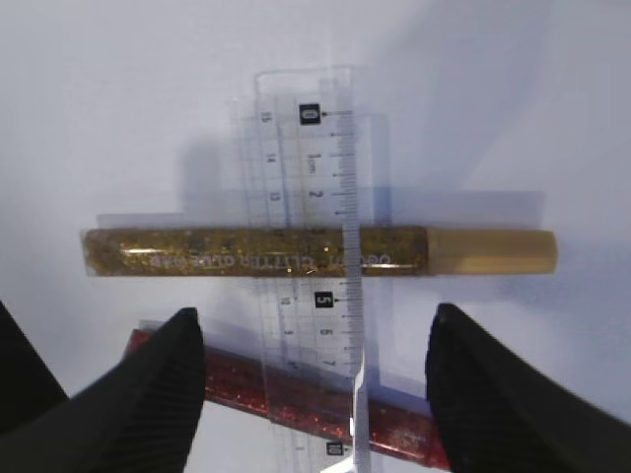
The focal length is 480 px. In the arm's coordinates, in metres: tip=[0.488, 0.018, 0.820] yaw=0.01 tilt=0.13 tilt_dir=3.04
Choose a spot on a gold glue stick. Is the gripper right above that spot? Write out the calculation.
Gold glue stick: pixel (297, 251)
Going straight down, the gripper lands at: (317, 291)
Error right in the image ~ -0.006 m
Error up in the image ~ 0.010 m
Image right, in the arm's axes = (cos(yaw), sin(yaw)) = (cos(0.01), sin(0.01)) = (1.000, 0.010)
Image up, in the arm's axes = (-sin(yaw), cos(yaw)) = (-0.010, 1.000)
Move = error right * image right + error up * image up = -0.006 * (1.000, 0.010) + 0.010 * (-0.010, 1.000) = (-0.006, 0.010) m
Goal = tip + move = (0.488, 0.018) + (-0.006, 0.010) = (0.482, 0.028) m
Length of the move = sqrt((-0.006)**2 + 0.010**2) = 0.012 m
Lined up (within 0.02 m)? 0.012 < 0.02, so yes
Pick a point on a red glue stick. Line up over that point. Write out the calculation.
Red glue stick: pixel (297, 399)
Going straight down, the gripper lands at: (317, 291)
Error right in the image ~ -0.005 m
Error up in the image ~ -0.037 m
Image right, in the arm's axes = (cos(yaw), sin(yaw)) = (cos(0.01), sin(0.01)) = (1.000, 0.010)
Image up, in the arm's axes = (-sin(yaw), cos(yaw)) = (-0.010, 1.000)
Move = error right * image right + error up * image up = -0.005 * (1.000, 0.010) + (-0.037) * (-0.010, 1.000) = (-0.005, -0.037) m
Goal = tip + move = (0.488, 0.018) + (-0.005, -0.037) = (0.483, -0.019) m
Length of the move = sqrt((-0.005)**2 + (-0.037)**2) = 0.037 m
Lined up before moving (within 0.02 m)? 0.037 >= 0.02, so no
